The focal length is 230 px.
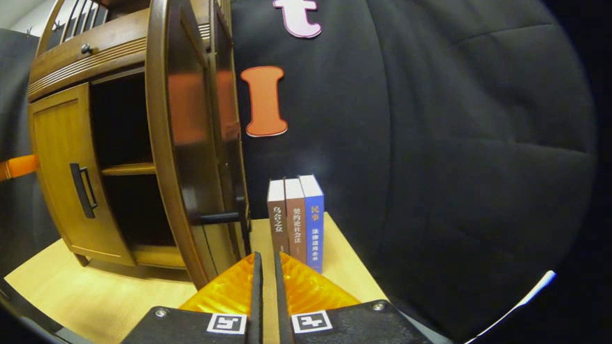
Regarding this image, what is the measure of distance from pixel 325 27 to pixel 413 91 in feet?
1.746

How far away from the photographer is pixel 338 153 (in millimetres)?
1012

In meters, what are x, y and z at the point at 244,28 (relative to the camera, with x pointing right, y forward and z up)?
(-0.239, 0.766, 0.719)

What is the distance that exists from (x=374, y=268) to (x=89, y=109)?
1.531 metres

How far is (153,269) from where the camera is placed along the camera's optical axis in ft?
1.716

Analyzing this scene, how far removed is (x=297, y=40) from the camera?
0.844 m

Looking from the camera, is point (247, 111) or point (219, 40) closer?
point (219, 40)

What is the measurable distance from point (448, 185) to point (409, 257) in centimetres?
46.6

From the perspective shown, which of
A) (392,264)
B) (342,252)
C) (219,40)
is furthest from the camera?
(392,264)

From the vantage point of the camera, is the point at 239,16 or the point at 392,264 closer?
the point at 239,16

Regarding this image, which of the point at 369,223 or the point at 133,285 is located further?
the point at 369,223

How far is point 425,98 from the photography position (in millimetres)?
780

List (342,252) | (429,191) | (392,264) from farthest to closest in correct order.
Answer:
(392,264) > (429,191) > (342,252)

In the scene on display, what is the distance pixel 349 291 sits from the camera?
492mm

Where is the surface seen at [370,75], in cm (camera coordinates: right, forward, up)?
(33.4, 95.2, 50.9)

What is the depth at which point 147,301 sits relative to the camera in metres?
0.379

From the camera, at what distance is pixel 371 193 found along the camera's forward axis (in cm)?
108.9

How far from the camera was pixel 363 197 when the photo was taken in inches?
42.82

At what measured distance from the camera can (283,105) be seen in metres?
0.908

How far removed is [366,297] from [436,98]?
0.786 metres

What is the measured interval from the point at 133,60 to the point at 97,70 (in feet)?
0.340

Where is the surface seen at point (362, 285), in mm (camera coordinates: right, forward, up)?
(165, 507, -335)

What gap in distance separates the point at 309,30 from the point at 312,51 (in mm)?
130
